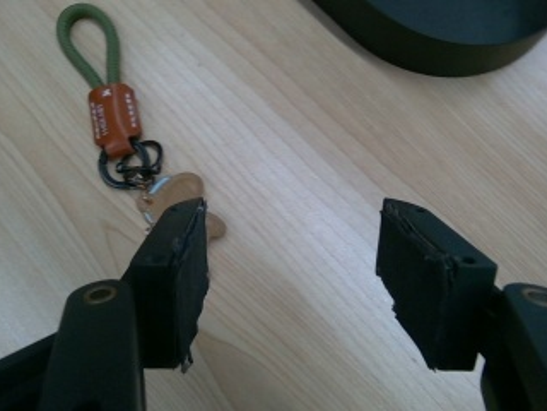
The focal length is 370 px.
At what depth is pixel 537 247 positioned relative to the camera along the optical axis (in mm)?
198

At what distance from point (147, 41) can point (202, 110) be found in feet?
0.187

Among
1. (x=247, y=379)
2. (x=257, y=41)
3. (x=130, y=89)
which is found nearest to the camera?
(x=247, y=379)

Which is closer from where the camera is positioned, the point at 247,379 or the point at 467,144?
the point at 247,379

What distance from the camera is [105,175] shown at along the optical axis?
0.637 feet

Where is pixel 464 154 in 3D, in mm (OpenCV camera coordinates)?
(106, -28, 209)

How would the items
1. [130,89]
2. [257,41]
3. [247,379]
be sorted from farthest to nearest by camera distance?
1. [257,41]
2. [130,89]
3. [247,379]

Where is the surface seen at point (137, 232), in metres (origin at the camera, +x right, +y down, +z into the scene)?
(-0.071, 0.014, 0.192)

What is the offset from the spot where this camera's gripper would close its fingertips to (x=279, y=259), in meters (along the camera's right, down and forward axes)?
(-0.002, 0.021, 0.079)

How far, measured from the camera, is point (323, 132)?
0.686ft

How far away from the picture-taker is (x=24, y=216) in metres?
0.192

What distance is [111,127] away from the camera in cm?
19.2

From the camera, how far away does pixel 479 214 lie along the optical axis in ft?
0.660

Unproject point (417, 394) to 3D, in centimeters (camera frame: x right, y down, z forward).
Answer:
(6.9, 9.0, 17.9)

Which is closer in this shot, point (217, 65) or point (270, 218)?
point (270, 218)

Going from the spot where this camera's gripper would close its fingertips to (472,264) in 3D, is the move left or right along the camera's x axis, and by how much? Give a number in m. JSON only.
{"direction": "right", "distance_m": 0.033}

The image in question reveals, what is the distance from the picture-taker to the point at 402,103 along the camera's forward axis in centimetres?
21.6

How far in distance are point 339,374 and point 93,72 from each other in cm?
20.9

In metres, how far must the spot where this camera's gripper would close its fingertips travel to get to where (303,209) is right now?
0.086

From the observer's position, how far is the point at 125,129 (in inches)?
7.56

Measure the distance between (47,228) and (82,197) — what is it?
2.4 centimetres

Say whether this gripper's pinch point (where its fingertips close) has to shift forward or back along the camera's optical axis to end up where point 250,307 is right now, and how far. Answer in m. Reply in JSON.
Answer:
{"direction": "forward", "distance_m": 0.072}

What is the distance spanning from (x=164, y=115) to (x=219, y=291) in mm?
103

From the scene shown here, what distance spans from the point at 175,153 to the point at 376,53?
0.431ft

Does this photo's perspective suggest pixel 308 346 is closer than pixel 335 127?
Yes

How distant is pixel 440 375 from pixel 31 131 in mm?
250

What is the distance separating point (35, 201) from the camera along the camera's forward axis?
0.194 m
